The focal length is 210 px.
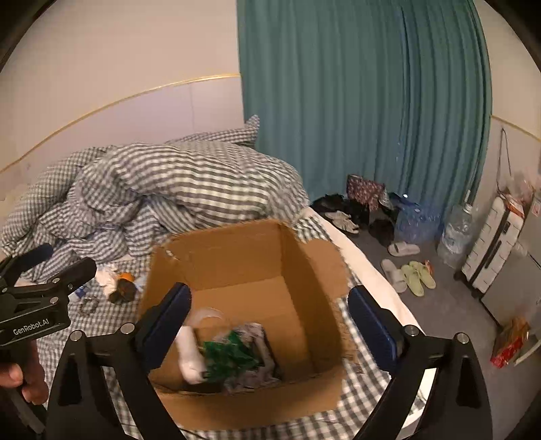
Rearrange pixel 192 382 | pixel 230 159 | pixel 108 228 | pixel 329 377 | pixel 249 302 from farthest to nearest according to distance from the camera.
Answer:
pixel 108 228 > pixel 230 159 > pixel 249 302 > pixel 192 382 > pixel 329 377

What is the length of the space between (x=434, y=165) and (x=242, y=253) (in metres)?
2.00

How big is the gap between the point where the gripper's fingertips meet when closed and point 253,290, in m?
0.32

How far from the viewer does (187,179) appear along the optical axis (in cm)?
37.1

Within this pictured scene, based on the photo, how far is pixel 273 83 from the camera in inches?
47.63

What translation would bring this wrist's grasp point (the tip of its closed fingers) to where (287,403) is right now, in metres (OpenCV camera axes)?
(0.016, 0.141, 0.025)

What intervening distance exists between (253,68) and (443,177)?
71.36 inches

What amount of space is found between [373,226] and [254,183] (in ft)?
4.77

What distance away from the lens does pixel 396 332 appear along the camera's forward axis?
0.210 ft

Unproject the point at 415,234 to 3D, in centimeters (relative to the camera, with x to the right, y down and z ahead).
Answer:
(111.5, 5.7, 134.2)

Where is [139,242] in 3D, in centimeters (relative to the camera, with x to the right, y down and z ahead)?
(-39.6, 4.6, 54.0)

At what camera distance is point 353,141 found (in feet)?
5.42

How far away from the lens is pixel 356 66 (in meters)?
1.24

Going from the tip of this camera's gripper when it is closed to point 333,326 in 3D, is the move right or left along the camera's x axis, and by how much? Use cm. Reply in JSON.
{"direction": "right", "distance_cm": 7.0}

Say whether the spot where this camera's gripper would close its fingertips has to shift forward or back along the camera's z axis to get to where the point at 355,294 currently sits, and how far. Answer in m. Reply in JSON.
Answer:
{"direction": "back", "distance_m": 0.032}

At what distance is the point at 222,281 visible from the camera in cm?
43.4

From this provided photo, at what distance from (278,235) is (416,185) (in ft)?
6.76

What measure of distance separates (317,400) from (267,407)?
0.05m

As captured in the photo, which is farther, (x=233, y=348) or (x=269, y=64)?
(x=269, y=64)

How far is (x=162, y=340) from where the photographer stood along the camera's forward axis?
0.07 m

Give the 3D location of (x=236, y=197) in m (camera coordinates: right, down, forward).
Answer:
(-0.065, -0.055, 0.390)

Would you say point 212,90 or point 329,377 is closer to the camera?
point 329,377

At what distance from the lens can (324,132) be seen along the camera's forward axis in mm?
1539

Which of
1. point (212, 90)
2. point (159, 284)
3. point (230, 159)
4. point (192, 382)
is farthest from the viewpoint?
point (212, 90)

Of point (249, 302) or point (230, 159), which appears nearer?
point (249, 302)

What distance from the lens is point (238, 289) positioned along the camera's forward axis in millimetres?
435

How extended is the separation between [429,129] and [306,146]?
50.00 inches
